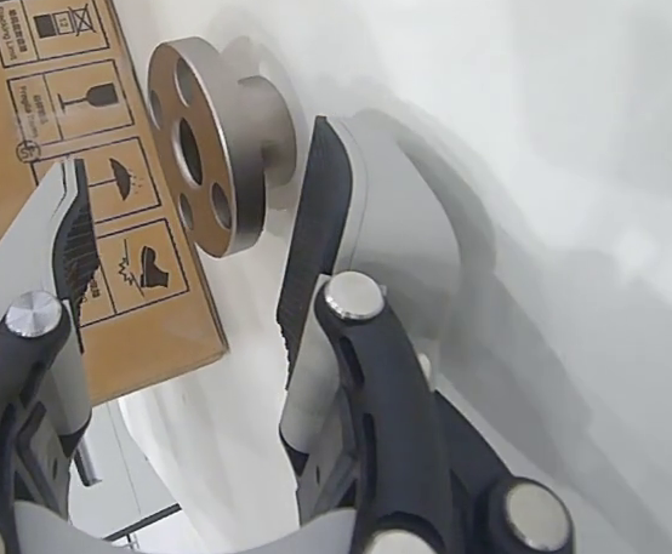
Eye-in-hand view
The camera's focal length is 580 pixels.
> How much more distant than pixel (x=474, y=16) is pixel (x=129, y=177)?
15.0 centimeters
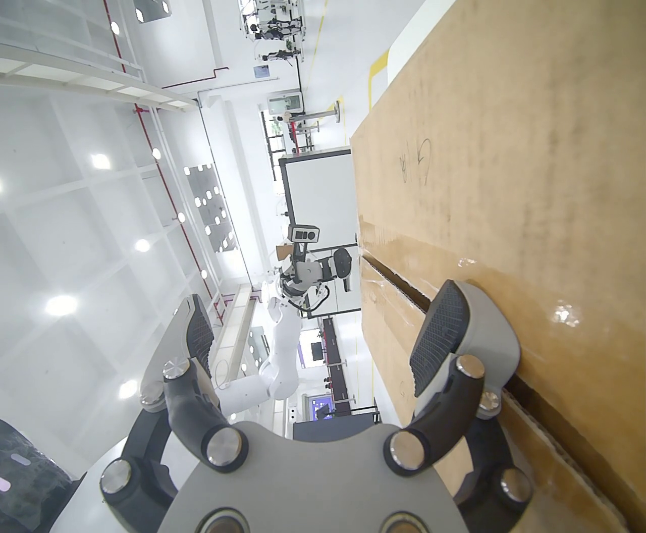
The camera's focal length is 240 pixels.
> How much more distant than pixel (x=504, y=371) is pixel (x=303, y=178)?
82.6 centimeters
